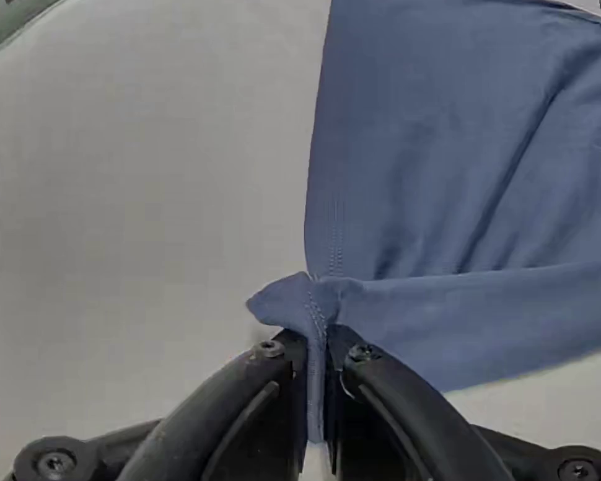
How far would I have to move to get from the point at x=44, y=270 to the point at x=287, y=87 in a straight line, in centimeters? 18.2 centimeters
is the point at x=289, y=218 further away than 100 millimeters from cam yes
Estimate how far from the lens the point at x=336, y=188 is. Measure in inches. 6.9 inches
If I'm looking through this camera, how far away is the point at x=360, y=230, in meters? 0.161 meters
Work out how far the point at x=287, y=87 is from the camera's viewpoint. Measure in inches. 8.5 inches
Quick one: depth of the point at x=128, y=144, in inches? 7.6 inches
